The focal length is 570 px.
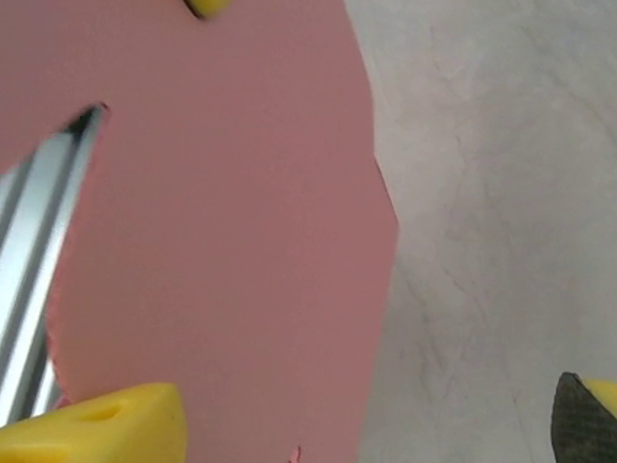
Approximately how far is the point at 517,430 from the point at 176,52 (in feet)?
0.991

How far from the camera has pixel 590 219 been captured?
1.260 ft

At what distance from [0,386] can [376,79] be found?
0.330 meters

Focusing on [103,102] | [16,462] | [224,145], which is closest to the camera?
[16,462]

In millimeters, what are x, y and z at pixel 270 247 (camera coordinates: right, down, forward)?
(-9, 4, 144)

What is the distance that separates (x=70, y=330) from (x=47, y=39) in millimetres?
44

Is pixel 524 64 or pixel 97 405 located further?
pixel 524 64

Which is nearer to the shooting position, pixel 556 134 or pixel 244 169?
pixel 244 169

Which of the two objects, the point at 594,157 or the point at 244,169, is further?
the point at 594,157

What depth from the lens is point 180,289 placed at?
112 millimetres

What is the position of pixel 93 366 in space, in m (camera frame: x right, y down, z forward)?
(-0.033, 0.021, 0.093)

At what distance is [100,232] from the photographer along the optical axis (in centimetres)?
9.3

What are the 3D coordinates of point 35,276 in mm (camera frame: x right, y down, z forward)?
(-176, 29, 389)

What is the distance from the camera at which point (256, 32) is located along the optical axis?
14.3 centimetres

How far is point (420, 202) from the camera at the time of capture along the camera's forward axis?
39.8 centimetres

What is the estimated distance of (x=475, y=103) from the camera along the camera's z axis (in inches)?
17.03

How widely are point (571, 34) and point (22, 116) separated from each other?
48.5cm

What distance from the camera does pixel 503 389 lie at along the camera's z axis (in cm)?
34.0

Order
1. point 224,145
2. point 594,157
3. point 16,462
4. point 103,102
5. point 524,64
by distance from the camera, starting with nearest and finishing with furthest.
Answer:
point 16,462, point 103,102, point 224,145, point 594,157, point 524,64

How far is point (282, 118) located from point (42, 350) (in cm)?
28.5

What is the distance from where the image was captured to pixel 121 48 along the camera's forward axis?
102 mm

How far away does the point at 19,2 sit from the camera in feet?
0.276
